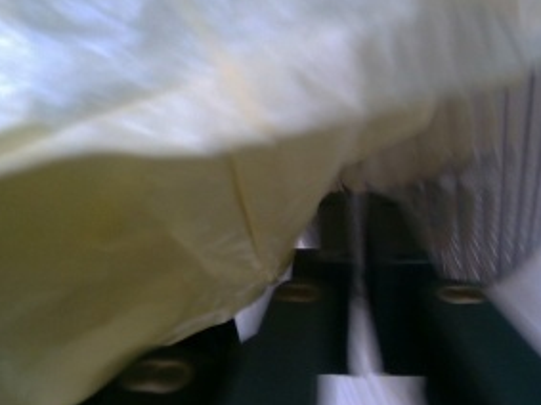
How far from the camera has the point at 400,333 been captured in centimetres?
7.5

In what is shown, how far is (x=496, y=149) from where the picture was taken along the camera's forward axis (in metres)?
0.16

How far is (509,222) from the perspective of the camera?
190mm

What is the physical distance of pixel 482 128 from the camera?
0.15m

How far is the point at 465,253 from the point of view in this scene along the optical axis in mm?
191

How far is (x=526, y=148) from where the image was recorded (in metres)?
0.16

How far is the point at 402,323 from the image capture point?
75 millimetres

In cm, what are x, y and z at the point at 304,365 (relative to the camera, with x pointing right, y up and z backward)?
(0.4, -2.1, -5.3)

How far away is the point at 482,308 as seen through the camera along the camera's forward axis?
0.06 m

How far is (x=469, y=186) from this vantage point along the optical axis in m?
0.17

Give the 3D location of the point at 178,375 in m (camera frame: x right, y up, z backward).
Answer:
(-0.012, -0.023, -0.056)

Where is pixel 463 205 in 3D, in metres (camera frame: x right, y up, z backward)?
(0.084, -0.001, -0.172)
